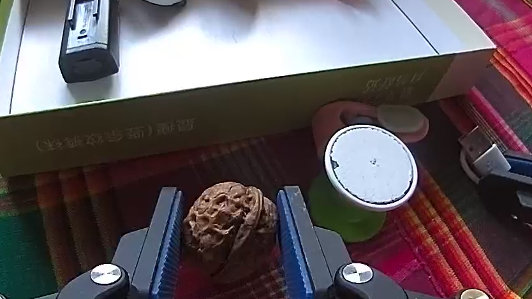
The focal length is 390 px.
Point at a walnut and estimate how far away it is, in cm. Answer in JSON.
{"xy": [231, 224], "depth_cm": 10.4}
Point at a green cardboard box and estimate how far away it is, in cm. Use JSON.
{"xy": [214, 69], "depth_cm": 18.9}
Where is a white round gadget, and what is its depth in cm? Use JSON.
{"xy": [369, 164], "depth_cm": 12.4}
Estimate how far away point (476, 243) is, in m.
0.137
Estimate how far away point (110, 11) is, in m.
0.185
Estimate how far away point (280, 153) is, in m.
0.161
